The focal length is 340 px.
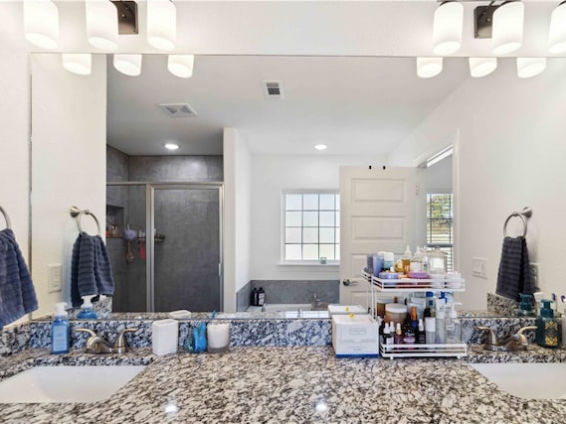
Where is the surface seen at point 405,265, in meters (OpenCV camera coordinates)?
(0.48, 0.21, 1.32)

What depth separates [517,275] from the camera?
53.3 inches

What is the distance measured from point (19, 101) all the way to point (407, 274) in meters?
1.57

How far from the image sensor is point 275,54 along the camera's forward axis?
141cm

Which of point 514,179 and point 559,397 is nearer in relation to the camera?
point 559,397

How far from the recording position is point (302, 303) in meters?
1.42

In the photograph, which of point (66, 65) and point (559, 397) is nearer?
point (559, 397)

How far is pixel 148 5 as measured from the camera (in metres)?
1.31

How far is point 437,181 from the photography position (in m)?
1.43

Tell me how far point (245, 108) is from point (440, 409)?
1.25 m

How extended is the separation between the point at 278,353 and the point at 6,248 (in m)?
0.93

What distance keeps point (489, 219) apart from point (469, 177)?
0.20 meters

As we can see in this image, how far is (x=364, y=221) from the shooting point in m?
1.42

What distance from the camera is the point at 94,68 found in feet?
4.69

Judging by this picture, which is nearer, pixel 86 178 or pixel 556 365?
pixel 556 365

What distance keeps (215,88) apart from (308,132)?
432mm

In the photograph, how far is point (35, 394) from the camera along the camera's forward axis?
3.77 feet

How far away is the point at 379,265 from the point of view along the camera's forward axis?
1.35 m

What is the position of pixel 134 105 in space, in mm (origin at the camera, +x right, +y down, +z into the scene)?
(-613, -441, 1451)

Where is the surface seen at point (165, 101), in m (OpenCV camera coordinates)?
(-0.49, -0.46, 1.45)

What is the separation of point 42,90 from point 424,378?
171 cm
